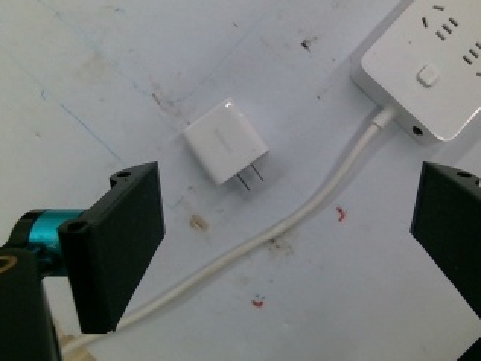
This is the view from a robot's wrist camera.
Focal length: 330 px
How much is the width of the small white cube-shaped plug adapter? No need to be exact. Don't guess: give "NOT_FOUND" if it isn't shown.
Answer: 5 centimeters
